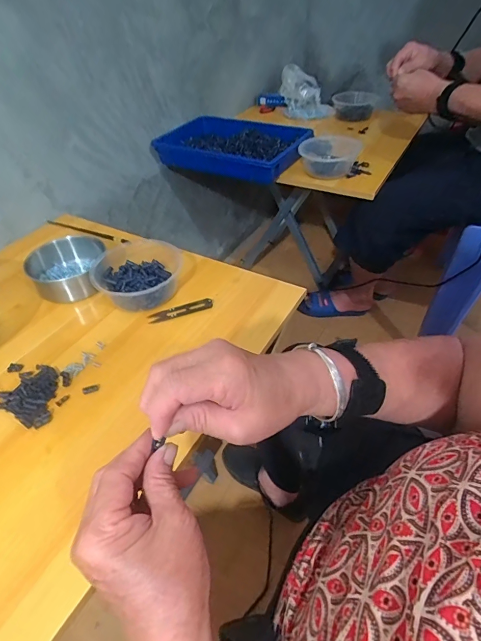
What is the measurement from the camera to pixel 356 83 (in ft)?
3.15

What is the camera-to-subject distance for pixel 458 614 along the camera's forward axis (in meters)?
0.17

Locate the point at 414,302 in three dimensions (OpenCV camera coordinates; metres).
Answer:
(0.515, -0.054, 1.124)

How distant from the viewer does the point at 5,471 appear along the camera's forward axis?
16.05 inches

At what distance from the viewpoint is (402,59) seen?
667 mm

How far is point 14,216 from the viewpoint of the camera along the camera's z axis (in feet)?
2.33

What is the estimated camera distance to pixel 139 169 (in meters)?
0.92

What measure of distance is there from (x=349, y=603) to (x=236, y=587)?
23.23 inches

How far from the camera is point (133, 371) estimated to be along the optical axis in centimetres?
49.7

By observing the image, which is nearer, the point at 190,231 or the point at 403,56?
the point at 403,56

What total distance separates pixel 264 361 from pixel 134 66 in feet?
2.72

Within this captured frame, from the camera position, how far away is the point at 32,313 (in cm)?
60.4

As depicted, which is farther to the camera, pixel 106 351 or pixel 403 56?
pixel 403 56

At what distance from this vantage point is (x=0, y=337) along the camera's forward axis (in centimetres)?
55.9

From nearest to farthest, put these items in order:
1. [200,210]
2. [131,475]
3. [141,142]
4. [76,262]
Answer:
1. [131,475]
2. [76,262]
3. [141,142]
4. [200,210]

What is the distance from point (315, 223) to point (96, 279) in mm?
1033

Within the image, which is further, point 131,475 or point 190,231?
point 190,231

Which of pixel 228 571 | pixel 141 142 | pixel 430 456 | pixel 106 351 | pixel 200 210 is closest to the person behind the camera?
pixel 430 456

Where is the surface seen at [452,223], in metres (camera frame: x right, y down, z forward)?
(0.439, -0.202, 0.789)

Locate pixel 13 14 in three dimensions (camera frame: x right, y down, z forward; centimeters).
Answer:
(-36.1, -48.7, 59.1)

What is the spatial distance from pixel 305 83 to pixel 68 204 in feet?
2.11

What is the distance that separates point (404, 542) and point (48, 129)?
83.4cm

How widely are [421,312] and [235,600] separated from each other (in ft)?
2.87
